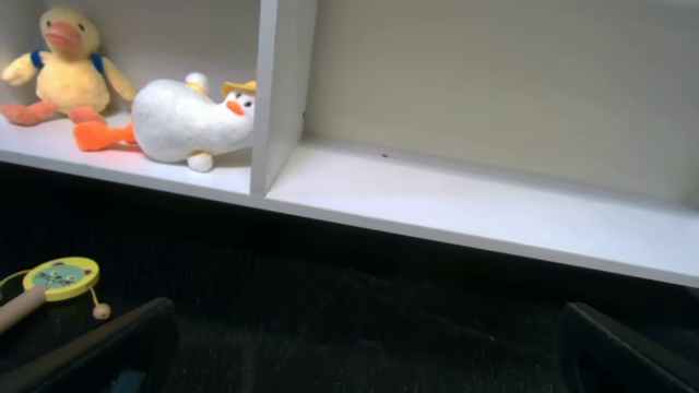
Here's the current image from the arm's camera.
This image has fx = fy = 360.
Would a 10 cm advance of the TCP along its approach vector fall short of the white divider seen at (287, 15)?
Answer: Yes
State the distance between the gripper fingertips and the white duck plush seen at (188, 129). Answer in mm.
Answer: 272 mm
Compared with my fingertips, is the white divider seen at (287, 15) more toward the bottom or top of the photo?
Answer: Top
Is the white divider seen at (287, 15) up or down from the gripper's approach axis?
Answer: Up
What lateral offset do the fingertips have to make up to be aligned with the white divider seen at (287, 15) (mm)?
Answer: Left 52 mm
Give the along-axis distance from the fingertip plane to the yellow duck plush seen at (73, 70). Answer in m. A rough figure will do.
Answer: 0.32 m
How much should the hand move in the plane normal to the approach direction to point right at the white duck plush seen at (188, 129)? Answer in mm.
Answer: Left 145 mm / down 20 mm
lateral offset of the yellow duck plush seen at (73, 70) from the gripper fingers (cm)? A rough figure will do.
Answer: Left 30 cm
